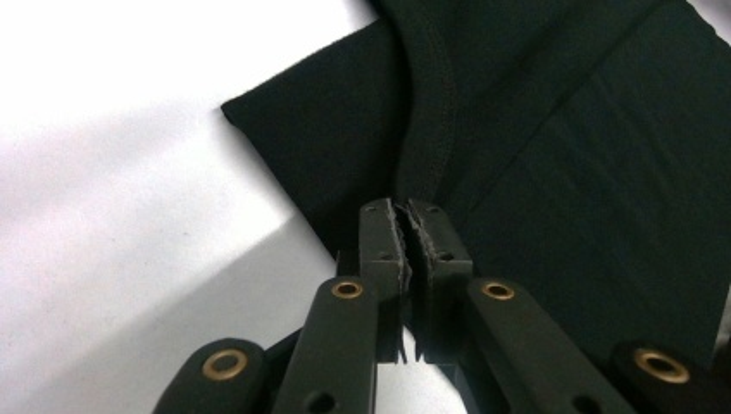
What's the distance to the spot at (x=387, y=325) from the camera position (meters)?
0.072
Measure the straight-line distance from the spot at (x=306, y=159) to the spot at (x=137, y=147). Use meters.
0.049
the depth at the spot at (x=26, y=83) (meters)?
0.102
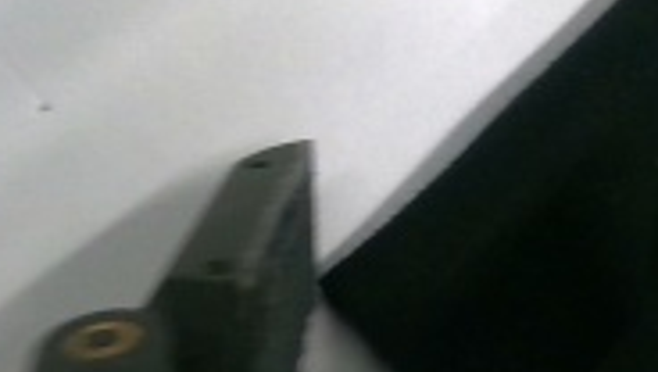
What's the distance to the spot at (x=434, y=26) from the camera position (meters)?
0.128
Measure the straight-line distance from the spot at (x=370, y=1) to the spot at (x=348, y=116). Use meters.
0.021
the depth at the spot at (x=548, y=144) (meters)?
0.109
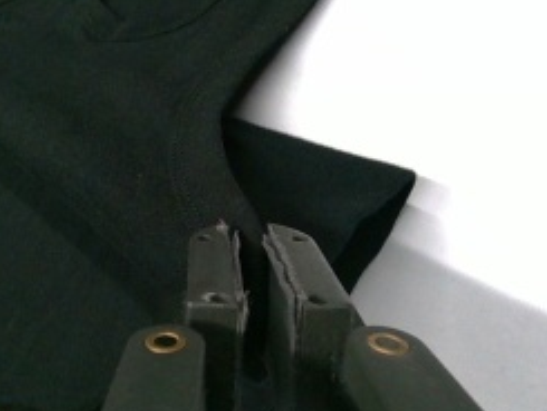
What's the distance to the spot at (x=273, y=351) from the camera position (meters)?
0.087
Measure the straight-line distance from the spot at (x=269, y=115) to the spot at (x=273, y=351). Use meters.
0.119
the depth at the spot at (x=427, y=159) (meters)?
0.160
